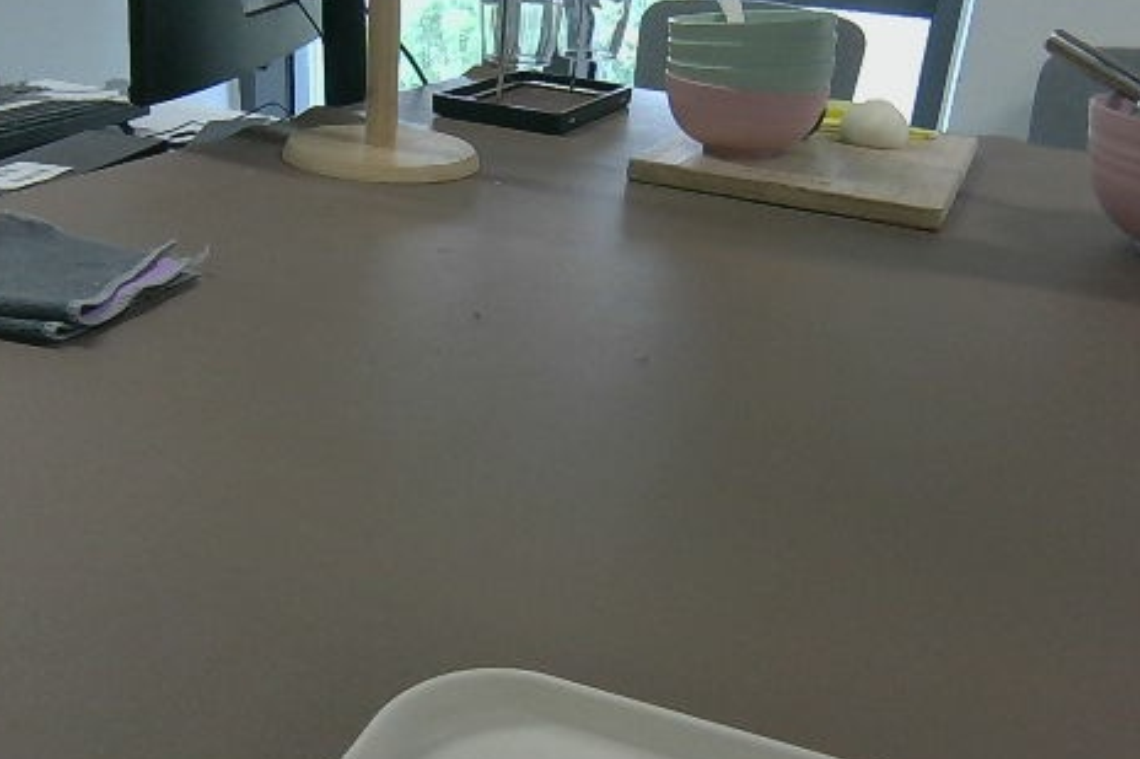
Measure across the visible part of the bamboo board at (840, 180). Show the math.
True size ≈ 25.5 cm
Edge pixels: (632, 177), (961, 183)
Size in the image = √((961 - 632)² + (183 - 177)²) = 329 px
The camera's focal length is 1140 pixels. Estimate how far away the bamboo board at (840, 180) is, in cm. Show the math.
Depth = focal length × true size / size in the image = 1140 × 25.5 / 329 = 88.4 cm
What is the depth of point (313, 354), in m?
0.516
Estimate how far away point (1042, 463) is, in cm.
47.3
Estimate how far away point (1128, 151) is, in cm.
74.1
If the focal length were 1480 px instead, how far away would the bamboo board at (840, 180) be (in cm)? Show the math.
Depth = focal length × true size / size in the image = 1480 × 25.5 / 329 = 114.7 cm
